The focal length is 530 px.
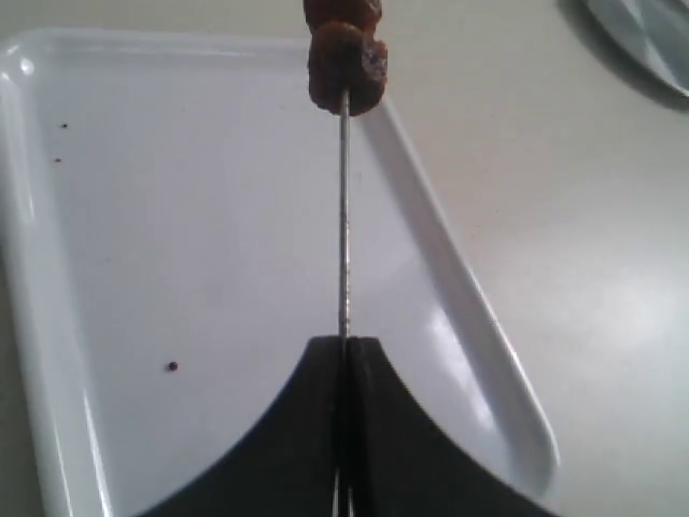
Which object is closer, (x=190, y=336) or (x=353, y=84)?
(x=353, y=84)

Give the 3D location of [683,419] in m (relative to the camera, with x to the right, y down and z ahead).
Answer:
(0.182, 0.099, 0.285)

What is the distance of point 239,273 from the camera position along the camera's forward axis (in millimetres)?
219

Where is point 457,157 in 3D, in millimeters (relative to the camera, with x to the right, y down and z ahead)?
(67, -45, 312)

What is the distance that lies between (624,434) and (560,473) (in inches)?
1.97

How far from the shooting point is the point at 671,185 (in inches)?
15.51

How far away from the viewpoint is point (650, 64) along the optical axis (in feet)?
1.554

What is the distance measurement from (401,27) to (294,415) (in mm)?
318

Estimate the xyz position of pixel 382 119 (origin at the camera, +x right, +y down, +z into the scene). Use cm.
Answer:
(2.2, -6.4, 29.3)

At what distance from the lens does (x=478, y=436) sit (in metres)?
0.228

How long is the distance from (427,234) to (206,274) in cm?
11.4

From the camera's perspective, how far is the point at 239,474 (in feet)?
0.218

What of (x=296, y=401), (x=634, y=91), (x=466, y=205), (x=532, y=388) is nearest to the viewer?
(x=296, y=401)

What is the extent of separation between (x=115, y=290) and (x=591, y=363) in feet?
0.762

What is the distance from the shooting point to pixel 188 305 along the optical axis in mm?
204

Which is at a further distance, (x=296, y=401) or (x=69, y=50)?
(x=69, y=50)

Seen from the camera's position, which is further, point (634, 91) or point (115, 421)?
point (634, 91)

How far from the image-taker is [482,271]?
277 millimetres

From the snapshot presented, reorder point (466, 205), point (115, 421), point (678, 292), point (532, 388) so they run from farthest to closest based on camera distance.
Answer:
point (678, 292) → point (466, 205) → point (532, 388) → point (115, 421)

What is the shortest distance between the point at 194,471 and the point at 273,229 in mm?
101

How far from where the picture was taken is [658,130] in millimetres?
424

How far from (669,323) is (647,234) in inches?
2.50

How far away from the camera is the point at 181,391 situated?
0.618 ft
